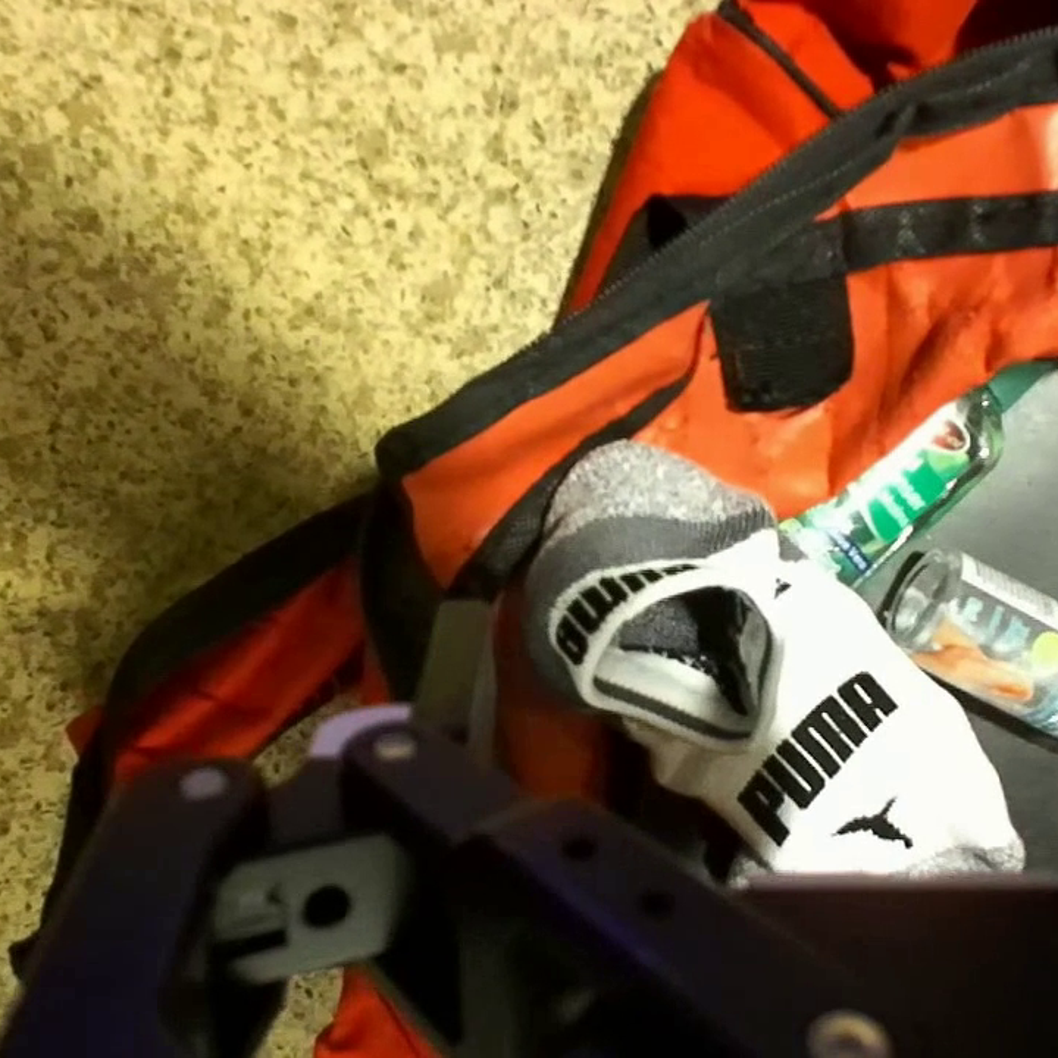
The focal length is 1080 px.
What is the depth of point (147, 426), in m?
0.320
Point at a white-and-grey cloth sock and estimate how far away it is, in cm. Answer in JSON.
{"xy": [694, 634], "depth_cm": 28.9}
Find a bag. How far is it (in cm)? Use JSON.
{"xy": [949, 188], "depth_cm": 25.8}
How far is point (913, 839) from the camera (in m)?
0.314
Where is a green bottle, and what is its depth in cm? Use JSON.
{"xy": [851, 531], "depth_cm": 30.0}
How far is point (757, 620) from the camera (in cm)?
26.5
